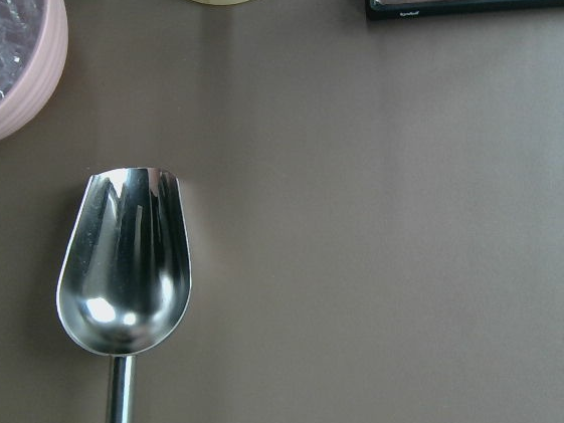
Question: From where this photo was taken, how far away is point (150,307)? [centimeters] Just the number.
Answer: 35.9

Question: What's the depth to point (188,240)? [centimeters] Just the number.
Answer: 38.6

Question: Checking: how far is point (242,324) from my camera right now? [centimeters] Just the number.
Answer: 38.0

